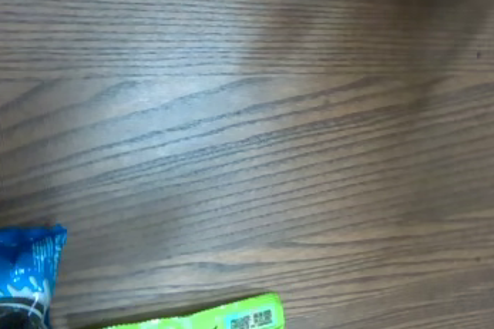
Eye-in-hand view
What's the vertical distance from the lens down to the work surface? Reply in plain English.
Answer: The camera is 0.313 m above the work surface.
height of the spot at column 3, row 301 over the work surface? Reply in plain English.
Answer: Relative to the work surface, the height of the spot at column 3, row 301 is 0.039 m.
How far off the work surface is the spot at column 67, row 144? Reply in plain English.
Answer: Measured up from the work surface, the spot at column 67, row 144 is at 0.000 m.
